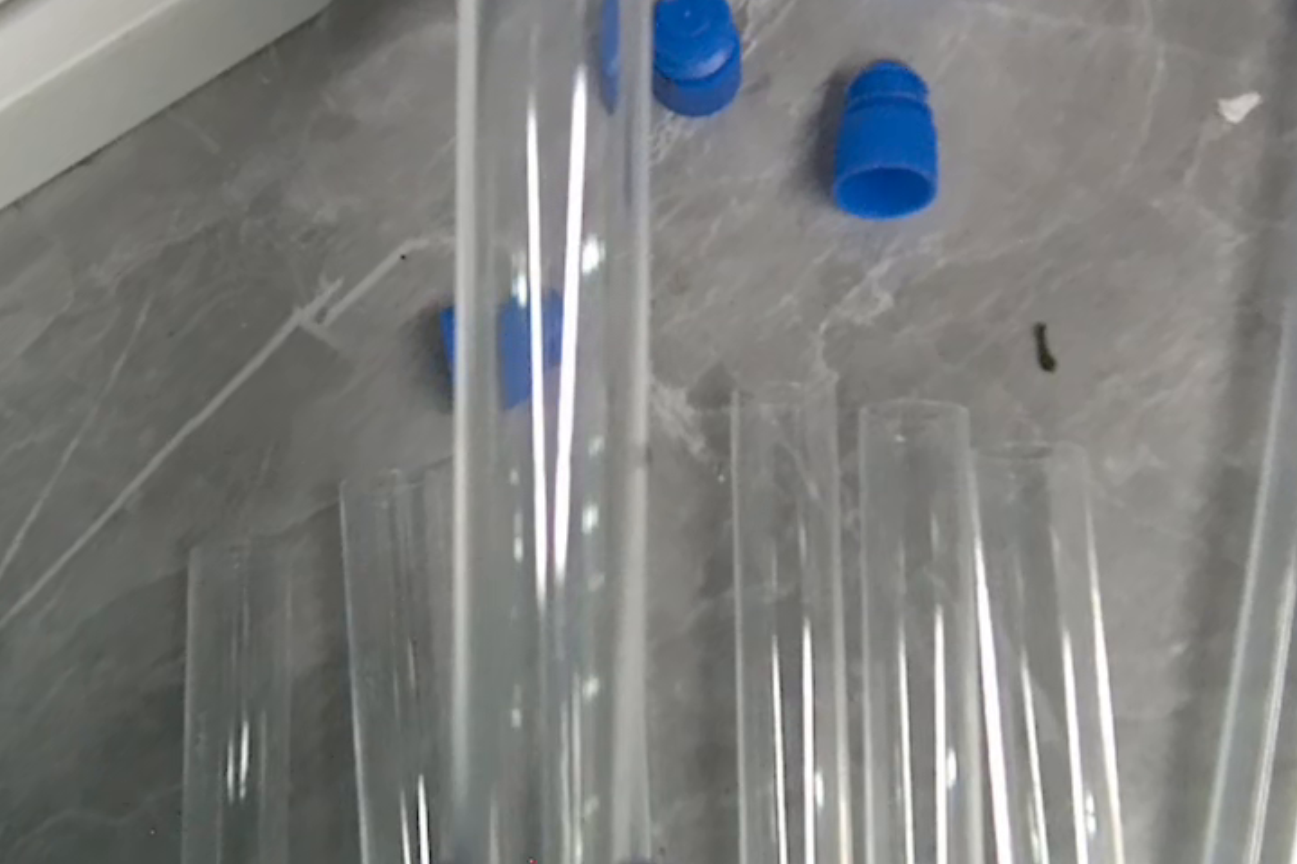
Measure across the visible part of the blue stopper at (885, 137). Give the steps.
Actual span ≈ 2.3 cm
Edges: (885, 62), (885, 219)
Span in pixels = 219 - 62 = 157 px
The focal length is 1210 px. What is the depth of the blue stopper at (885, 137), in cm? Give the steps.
Distance from the camera = focal length · actual span / span in pixels = 1210 · 2.3 / 157 = 17.7 cm
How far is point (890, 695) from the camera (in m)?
0.170
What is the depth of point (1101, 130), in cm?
18.8
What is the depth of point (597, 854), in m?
0.107
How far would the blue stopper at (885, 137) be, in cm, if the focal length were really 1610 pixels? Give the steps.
Distance from the camera = focal length · actual span / span in pixels = 1610 · 2.3 / 157 = 23.6 cm
